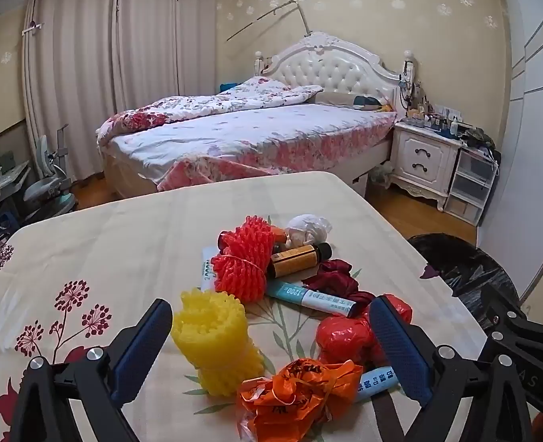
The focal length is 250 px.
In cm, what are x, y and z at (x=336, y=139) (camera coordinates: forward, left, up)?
(108.1, -30.3, 38.5)

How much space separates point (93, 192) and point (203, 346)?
2.691m

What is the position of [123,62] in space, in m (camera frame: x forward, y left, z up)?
(1.912, 1.618, 1.776)

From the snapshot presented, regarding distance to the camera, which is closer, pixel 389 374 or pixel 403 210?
pixel 389 374

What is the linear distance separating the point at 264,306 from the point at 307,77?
2606 mm

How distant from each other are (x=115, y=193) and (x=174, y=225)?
210.4 centimetres

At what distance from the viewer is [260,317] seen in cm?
20.8

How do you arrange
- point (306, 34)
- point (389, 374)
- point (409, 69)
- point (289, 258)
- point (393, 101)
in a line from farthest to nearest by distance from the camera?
point (306, 34)
point (393, 101)
point (409, 69)
point (289, 258)
point (389, 374)

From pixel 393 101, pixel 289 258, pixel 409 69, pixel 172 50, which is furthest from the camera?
pixel 172 50

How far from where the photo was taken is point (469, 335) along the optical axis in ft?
0.531

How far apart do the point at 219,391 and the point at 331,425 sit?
0.271 ft

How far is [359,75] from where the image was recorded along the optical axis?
1880 mm

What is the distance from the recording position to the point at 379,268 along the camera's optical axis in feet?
0.829

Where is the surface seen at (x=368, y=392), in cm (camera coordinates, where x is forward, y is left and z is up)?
(13.4, -7.1, -12.2)

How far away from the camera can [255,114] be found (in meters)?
1.327

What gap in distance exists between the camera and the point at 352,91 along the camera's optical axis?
1986 millimetres

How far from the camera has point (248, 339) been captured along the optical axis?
0.508 feet

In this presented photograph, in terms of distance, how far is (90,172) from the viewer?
2.213 m

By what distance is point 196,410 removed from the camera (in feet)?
0.432

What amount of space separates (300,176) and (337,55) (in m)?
2.201

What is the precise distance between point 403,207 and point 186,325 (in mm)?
1809

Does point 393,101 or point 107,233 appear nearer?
point 107,233

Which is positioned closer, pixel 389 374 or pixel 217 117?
pixel 389 374
